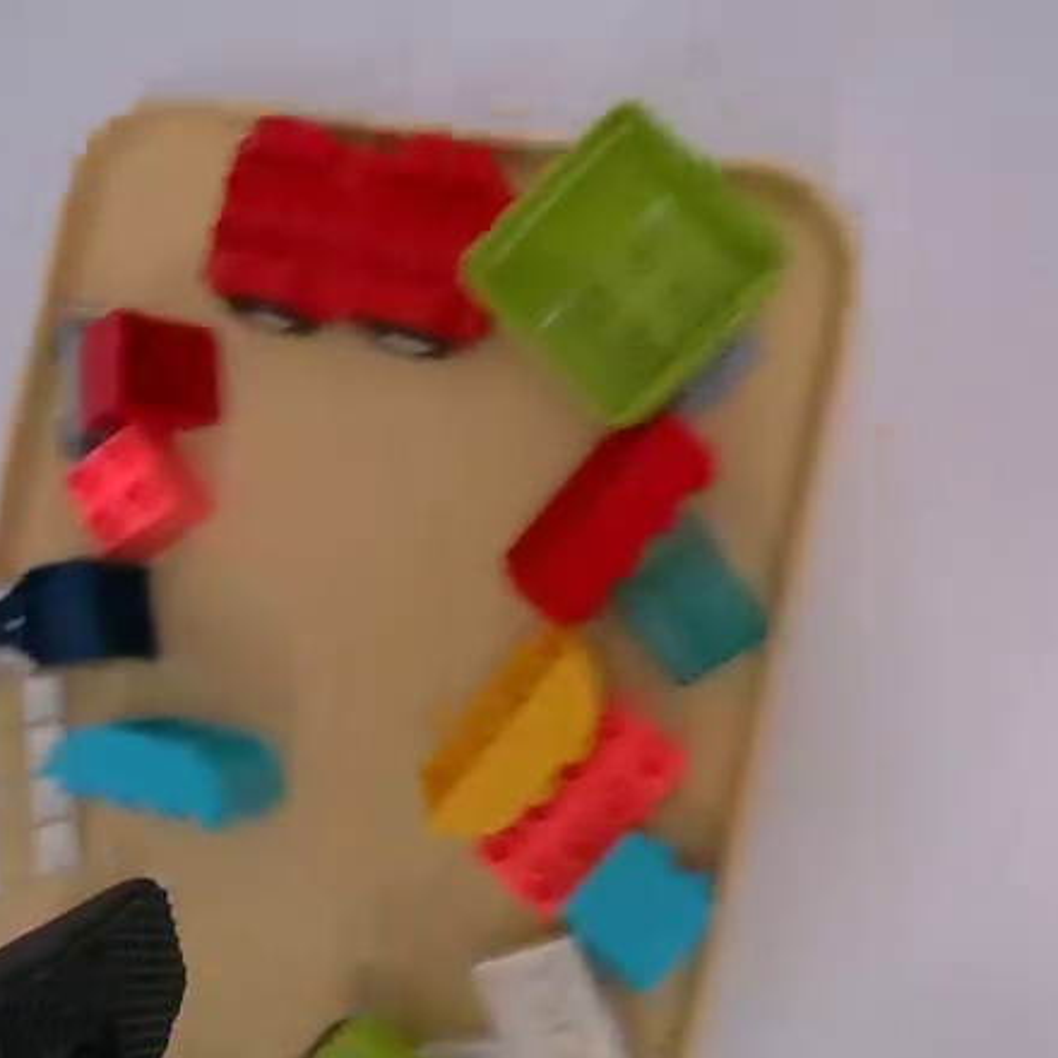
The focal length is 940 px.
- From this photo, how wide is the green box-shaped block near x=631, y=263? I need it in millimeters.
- 67 mm, roughly.
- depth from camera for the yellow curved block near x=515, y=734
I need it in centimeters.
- 25.2 cm.
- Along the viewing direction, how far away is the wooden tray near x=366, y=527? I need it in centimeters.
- The depth is 29.9 cm.
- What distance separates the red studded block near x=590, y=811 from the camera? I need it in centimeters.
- Roughly 26.6 cm from the viewpoint.
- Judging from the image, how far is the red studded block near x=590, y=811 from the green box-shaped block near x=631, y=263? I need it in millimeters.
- That's roughly 152 mm.
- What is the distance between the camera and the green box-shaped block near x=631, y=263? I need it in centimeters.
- Roughly 25.3 cm.
